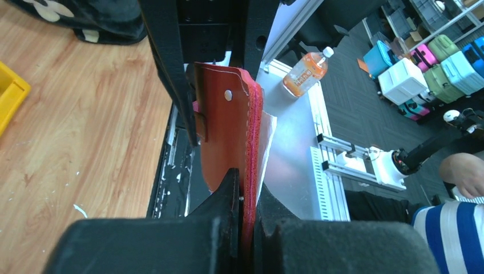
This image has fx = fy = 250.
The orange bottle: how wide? 9.4 centimetres
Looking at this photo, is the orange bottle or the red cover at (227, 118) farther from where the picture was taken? The orange bottle
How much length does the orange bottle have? 20.5 centimetres
